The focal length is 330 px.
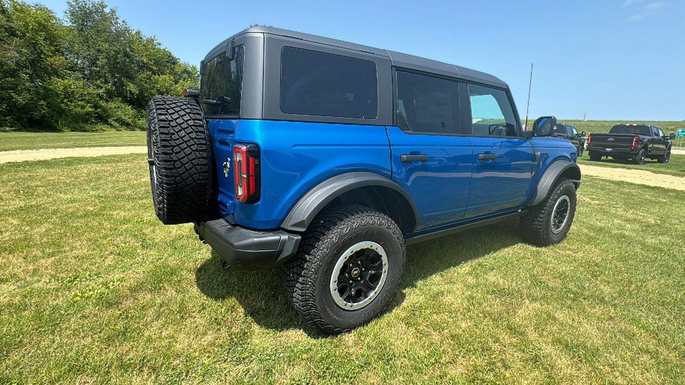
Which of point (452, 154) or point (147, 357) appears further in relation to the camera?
point (452, 154)

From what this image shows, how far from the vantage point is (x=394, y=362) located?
7.06ft

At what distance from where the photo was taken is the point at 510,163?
139 inches

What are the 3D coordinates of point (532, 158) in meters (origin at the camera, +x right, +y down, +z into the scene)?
(2.17, -0.38, 3.79)

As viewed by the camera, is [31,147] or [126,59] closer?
[31,147]

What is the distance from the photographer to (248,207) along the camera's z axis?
6.97 feet

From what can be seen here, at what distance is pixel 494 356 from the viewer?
223cm

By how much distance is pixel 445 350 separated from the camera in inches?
88.9

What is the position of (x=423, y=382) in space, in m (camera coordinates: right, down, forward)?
(0.49, 1.15, 2.01)

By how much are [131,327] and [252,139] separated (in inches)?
65.0

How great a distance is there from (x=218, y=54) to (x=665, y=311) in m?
4.30

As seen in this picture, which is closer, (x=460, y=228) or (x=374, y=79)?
(x=374, y=79)

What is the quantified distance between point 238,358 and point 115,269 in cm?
190

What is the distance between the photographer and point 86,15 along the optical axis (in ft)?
134

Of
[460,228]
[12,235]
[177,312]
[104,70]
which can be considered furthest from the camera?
[104,70]

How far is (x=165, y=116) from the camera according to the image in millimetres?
2252

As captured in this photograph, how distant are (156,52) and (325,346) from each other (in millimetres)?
50386

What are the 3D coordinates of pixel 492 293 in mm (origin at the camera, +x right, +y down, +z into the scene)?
(1368, 920, 3018)

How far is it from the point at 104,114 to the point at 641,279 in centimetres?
3893

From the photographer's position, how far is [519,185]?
3.71m

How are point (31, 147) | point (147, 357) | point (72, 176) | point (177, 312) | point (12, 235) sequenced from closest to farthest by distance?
point (147, 357) → point (177, 312) → point (12, 235) → point (72, 176) → point (31, 147)

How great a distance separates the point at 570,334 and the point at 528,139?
2165mm

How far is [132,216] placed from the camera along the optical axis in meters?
4.84
